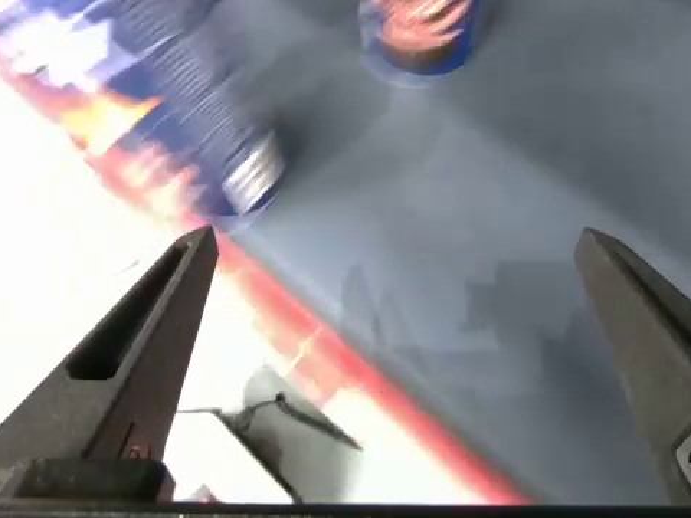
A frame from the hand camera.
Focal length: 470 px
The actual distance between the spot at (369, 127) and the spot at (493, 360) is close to 14.4 cm.
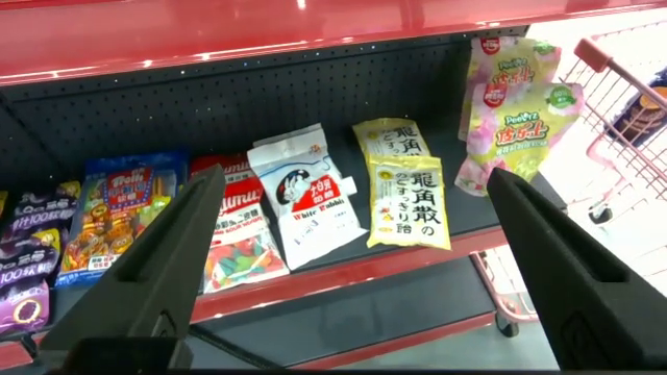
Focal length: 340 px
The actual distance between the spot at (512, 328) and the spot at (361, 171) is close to 65.3 cm.
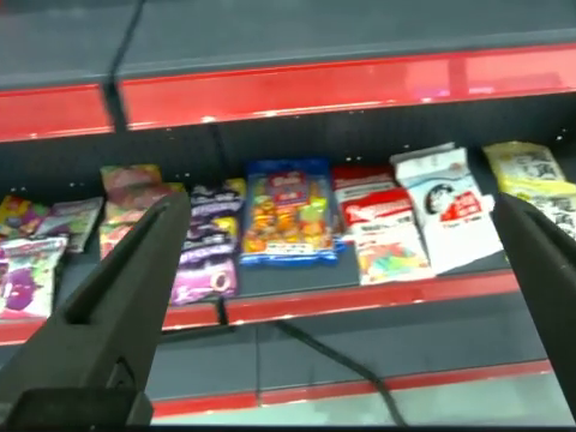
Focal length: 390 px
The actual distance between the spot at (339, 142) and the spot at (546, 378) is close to 85.3 cm.
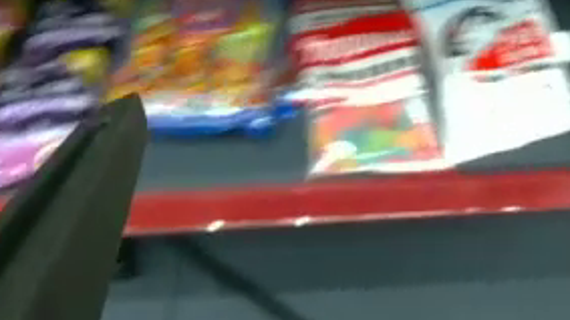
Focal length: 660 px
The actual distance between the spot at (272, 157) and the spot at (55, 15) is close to 31.5 cm.
